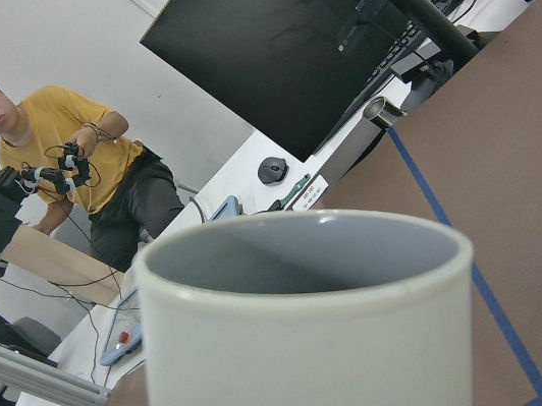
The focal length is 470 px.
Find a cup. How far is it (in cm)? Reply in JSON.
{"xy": [337, 306], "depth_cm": 9.3}
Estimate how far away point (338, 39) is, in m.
0.722
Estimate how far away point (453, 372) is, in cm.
10.5
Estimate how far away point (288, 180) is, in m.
1.090
